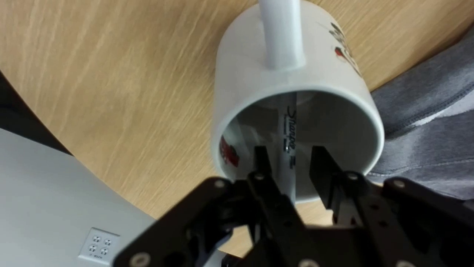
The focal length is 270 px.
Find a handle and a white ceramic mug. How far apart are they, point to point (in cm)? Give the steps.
Handle: at (280, 11), depth ≈ 10.6 cm
White ceramic mug: at (283, 53), depth ≈ 11.6 cm
Difference in the image plane ≈ 1.4 cm
Depth difference = 11.6 - 10.6 = 1.0 cm
Distance = √(difference in the image plane² + depth difference²) = √(1.4² + 1.0²) = 1.7 cm
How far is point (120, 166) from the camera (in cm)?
31.5
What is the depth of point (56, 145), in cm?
130.0
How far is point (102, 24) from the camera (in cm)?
20.4
